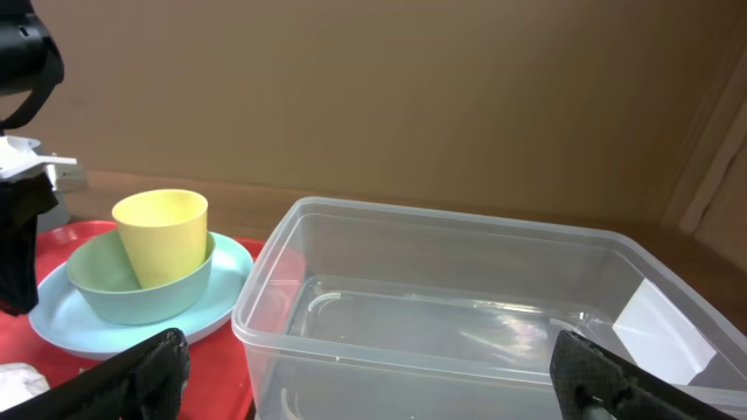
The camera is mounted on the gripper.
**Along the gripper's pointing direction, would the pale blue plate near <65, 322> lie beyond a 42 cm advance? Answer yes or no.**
No

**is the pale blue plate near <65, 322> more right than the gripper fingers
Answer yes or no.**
No

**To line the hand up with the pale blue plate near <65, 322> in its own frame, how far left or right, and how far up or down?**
Left: 25.8 cm, down: 14.8 cm

